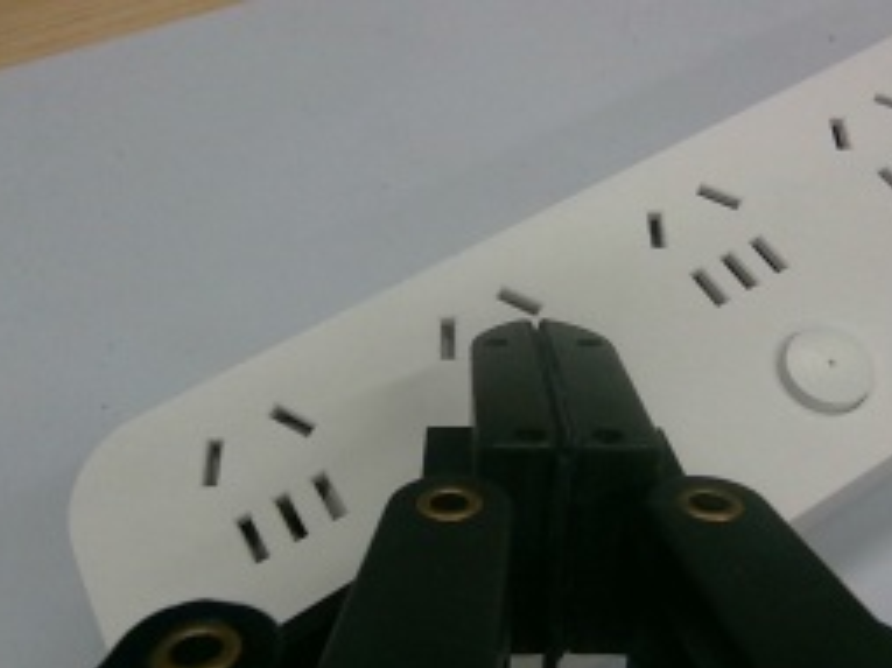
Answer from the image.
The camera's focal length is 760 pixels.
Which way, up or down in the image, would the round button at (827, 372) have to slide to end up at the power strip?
up

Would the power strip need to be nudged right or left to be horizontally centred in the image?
left

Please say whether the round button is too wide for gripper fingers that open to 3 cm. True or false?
false

